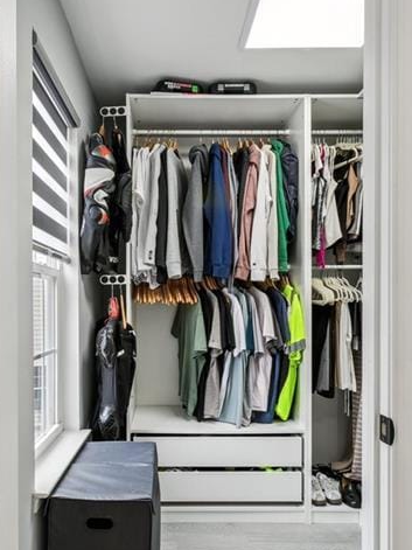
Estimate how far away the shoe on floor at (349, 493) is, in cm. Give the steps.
Edges: (350, 478), (352, 508)
True size ≈ 17.3 cm
Size in pixels = sqrt((352 - 350)^2 + (508 - 478)^2) = 30 px
Focal length ≈ 520 px
Distance = focal length * true size / size in pixels = 520 * 17.3 / 30 = 299.9 cm
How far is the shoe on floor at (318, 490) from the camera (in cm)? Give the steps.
Edges: (312, 475), (320, 506)
True size ≈ 18.4 cm
Size in pixels = sqrt((320 - 312)^2 + (506 - 475)^2) = 32 px
Distance = focal length * true size / size in pixels = 520 * 18.4 / 32 = 299.0 cm
